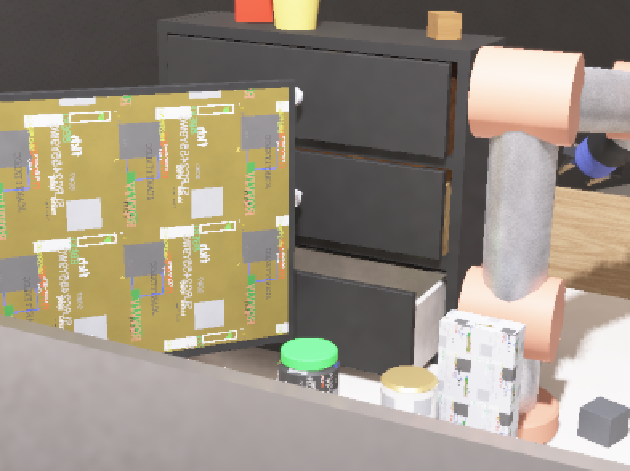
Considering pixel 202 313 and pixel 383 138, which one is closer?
pixel 202 313

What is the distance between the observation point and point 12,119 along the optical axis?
1221 mm

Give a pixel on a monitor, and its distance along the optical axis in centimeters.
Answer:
(100, 209), 128.9 centimeters

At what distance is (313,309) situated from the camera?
1494 mm

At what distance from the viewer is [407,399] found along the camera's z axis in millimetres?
1203

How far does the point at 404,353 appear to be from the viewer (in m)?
1.445

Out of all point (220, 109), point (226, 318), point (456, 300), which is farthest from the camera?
point (456, 300)

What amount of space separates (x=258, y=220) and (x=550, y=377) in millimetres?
480

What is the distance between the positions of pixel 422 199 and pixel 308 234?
7.55 inches

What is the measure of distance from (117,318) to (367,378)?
0.367 meters

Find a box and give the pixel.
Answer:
(480, 372)

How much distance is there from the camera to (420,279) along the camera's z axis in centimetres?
157.9

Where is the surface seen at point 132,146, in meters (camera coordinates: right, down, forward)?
(-0.213, -0.104, 1.280)

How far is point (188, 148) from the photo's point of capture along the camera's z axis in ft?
4.285

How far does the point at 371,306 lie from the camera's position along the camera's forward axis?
145.0 cm

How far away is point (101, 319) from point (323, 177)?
1.264 feet

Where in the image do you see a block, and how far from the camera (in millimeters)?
[603, 422], 1313 millimeters

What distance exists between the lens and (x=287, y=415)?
0.852 metres

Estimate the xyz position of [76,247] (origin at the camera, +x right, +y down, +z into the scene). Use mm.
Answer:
(-280, 14, 1292)
